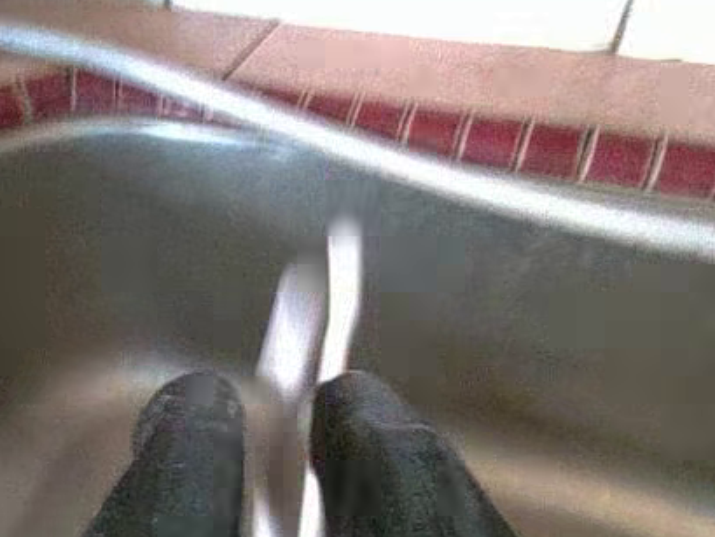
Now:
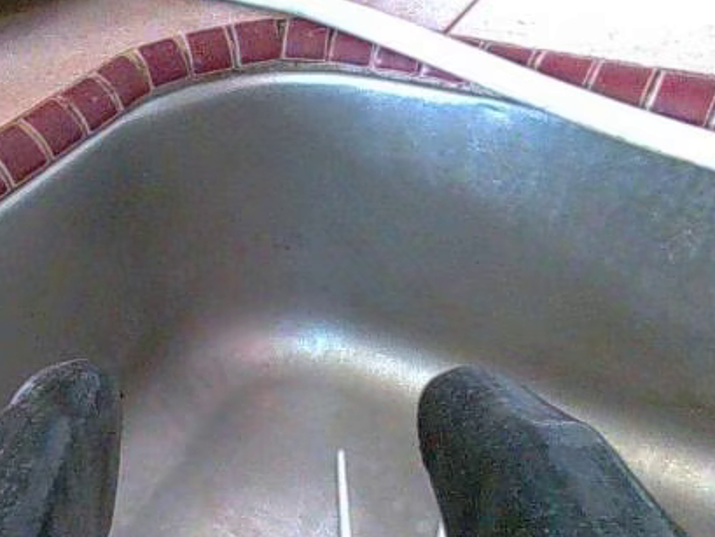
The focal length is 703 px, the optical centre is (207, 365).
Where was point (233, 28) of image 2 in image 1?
[22, 83]
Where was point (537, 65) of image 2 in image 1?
[307, 105]
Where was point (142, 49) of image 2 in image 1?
out of view
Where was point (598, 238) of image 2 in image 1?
[387, 261]
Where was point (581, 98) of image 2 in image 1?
[349, 132]
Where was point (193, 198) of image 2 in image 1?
[5, 251]
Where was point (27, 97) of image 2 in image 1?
out of view
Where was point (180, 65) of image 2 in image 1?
out of view
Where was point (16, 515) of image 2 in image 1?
on the gripper
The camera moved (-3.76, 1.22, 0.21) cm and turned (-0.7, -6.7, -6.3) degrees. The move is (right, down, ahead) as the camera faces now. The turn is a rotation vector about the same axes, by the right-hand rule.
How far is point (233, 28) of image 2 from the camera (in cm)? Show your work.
Match in image 1: (22, 83)
Lens distortion: small
Corrected for the turn = (22, 83) rotated by (0.7, 6.7, 6.3) degrees = (138, 65)
Parallax in x = 138 - 233 = -95 px
Pixels from centre = 138 - 207 = -69 px
Depth = (focal length × move right - pixels from centre × move ahead) / parallax = (703 × (-3.76) - (-69) × 0.21) / (-95) = (-2643.28 - (-14.49)) / (-95) = -2628.79 / (-95) = 27.7 cm
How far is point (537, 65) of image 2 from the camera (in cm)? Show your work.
Match in image 1: (307, 105)
Lens distortion: small
Corrected for the turn = (307, 105) rotated by (0.7, 6.7, 6.3) degrees = (423, 106)
Parallax in x = 423 - 537 = -114 px
Pixels from centre = 423 - 207 = 216 px
Depth = (focal length × move right - pixels from centre × move ahead) / parallax = (703 × (-3.76) - 216 × 0.21) / (-114) = (-2643.28 - 45.36) / (-114) = -2688.64 / (-114) = 23.6 cm
